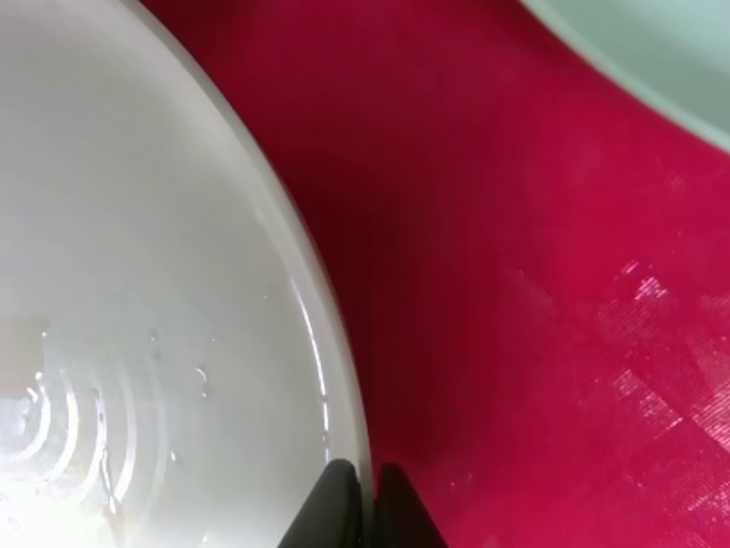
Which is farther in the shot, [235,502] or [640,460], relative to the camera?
[235,502]

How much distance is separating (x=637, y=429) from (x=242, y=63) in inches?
3.35

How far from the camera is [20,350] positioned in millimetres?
116

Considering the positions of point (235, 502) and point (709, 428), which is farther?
point (235, 502)

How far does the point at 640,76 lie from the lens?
0.237 feet

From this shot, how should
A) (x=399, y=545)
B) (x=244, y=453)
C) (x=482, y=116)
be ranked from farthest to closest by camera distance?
(x=244, y=453) → (x=482, y=116) → (x=399, y=545)

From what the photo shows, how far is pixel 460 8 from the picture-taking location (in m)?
0.083

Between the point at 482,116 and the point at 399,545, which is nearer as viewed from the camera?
the point at 399,545

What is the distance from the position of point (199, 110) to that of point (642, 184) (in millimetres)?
68

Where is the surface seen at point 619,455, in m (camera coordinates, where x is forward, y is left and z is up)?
(0.092, -0.040, -0.028)

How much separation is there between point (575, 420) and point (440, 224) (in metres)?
0.038

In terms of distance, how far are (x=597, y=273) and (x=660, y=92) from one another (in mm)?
27

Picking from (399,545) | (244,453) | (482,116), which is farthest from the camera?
(244,453)

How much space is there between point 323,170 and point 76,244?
0.161ft

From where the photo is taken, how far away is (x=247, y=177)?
9.4 cm

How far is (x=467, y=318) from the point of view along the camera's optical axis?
94 millimetres

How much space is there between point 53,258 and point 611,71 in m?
0.099

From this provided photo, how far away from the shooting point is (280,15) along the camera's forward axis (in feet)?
0.300

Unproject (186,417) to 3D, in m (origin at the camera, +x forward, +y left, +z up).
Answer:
(0.109, 0.033, -0.027)

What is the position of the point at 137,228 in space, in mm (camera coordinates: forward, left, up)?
(102, 40, 8)

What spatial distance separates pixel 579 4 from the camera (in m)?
0.074

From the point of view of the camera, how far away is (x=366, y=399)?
102 millimetres

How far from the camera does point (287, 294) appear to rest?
9.8 centimetres
